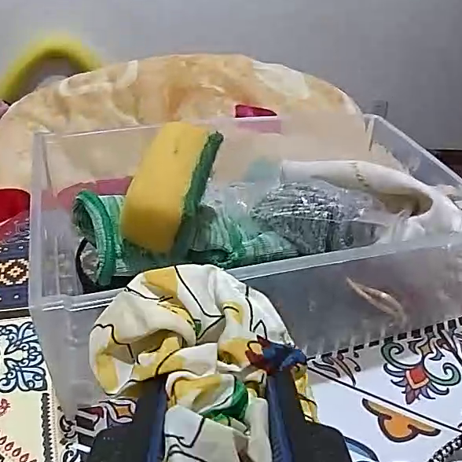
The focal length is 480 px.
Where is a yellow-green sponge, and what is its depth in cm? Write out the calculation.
Location: (165, 188)
Edges: (134, 173), (200, 197)
Apparent size = sqrt((200 - 134)**2 + (197 - 173)**2) = 70 px
Actual size ~ 3.0 cm
Depth = focal length * actual size / apparent size = 480 * 3.0 / 70 = 20.6 cm
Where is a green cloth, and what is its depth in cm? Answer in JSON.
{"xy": [230, 242], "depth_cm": 23.9}
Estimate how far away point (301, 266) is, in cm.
20.3
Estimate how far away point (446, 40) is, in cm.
175.3
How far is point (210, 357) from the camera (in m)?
0.112
